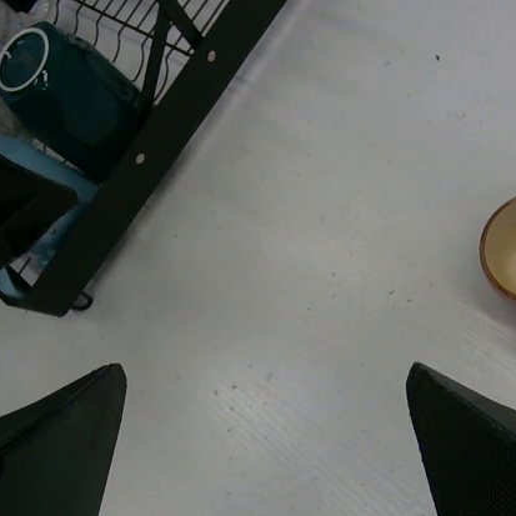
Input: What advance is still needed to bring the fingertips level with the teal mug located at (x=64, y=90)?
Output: 231 mm
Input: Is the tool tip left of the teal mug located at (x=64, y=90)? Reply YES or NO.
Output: NO
